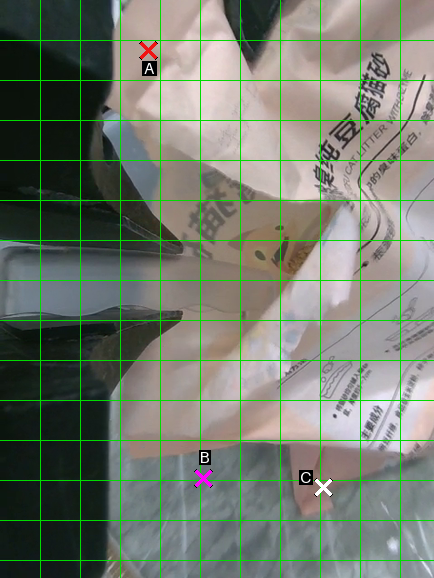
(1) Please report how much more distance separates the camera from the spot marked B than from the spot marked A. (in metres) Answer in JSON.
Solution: {"value_m": 0.171}
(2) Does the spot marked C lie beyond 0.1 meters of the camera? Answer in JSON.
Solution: {"value": true}
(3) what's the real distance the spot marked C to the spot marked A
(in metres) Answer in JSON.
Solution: {"value_m": 0.254}
